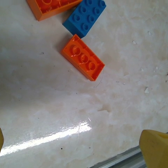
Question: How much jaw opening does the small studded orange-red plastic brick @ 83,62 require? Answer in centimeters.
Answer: The small studded orange-red plastic brick @ 83,62: about 3.3cm.

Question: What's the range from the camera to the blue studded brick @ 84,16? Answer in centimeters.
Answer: Somewhere near 18.4cm.

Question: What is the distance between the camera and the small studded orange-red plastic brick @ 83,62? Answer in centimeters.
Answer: 19.3cm, roughly.

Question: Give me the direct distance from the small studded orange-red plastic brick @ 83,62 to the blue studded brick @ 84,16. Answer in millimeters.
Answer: It comes to 60mm.

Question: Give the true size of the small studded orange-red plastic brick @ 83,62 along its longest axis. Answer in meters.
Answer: It comes to about 0.064m.

